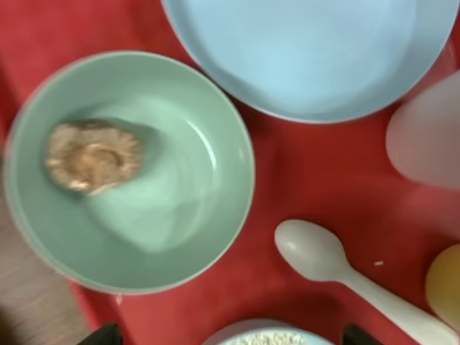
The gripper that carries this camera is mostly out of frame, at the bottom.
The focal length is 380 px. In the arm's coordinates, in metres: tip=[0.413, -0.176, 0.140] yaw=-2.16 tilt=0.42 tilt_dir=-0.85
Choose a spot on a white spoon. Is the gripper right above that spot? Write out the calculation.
White spoon: at (309, 247)
Spot straight below the gripper: (210, 262)
Error right in the image ≈ 0.065 m
Error up in the image ≈ 0.003 m
Image right, in the arm's axes = (cos(yaw), sin(yaw)) = (cos(-2.16), sin(-2.16)) = (-0.556, -0.831)
Image up, in the arm's axes = (-sin(yaw), cos(yaw)) = (0.831, -0.556)
Move = error right × image right + error up × image up = 0.065 × (-0.556, -0.831) + 0.003 × (0.831, -0.556) = (-0.034, -0.056) m
Goal = tip + move = (0.413, -0.176) + (-0.034, -0.056) = (0.379, -0.232) m
Length of the move = √((-0.034)² + (-0.056)²) = 0.066 m
Lined up (within 0.02 m)? 0.066 ≥ 0.02, so no
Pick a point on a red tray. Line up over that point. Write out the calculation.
Red tray: at (330, 183)
Spot straight below the gripper: (210, 262)
Error right in the image ≈ 0.081 m
Error up in the image ≈ 0.044 m
Image right, in the arm's axes = (cos(yaw), sin(yaw)) = (cos(-2.16), sin(-2.16)) = (-0.556, -0.831)
Image up, in the arm's axes = (-sin(yaw), cos(yaw)) = (0.831, -0.556)
Move = error right × image right + error up × image up = 0.081 × (-0.556, -0.831) + 0.044 × (0.831, -0.556) = (-0.008, -0.092) m
Goal = tip + move = (0.413, -0.176) + (-0.008, -0.092) = (0.405, -0.268) m
Length of the move = √((-0.008)² + (-0.092)²) = 0.092 m
Lined up before the move (within 0.02 m)? 0.092 ≥ 0.02, so no
